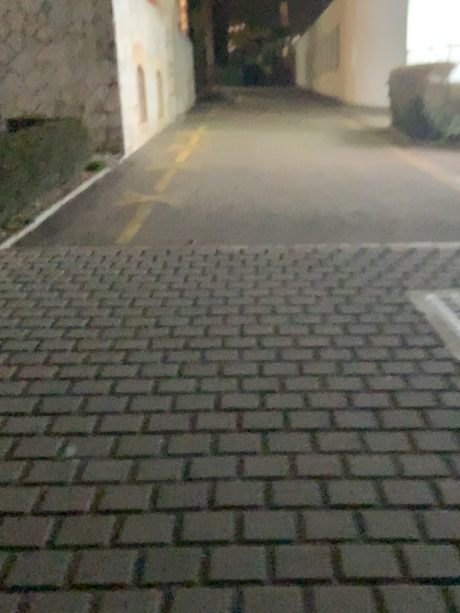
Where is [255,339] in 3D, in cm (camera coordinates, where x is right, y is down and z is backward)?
(14, 18, -435)

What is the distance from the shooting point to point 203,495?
9.17 ft

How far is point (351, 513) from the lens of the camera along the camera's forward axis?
8.75 ft

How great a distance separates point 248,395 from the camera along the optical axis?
11.9 ft

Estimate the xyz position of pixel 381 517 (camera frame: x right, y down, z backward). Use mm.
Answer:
(507, 707, -2640)

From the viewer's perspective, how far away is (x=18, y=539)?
2551 millimetres

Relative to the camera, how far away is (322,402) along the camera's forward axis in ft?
11.6

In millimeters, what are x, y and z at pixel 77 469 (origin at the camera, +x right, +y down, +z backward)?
(-565, 605, -2986)

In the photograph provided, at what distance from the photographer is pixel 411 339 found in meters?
4.30

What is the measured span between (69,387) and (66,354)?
44 cm

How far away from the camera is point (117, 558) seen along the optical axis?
2.44m

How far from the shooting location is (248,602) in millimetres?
2230

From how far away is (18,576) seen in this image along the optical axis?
7.76 feet
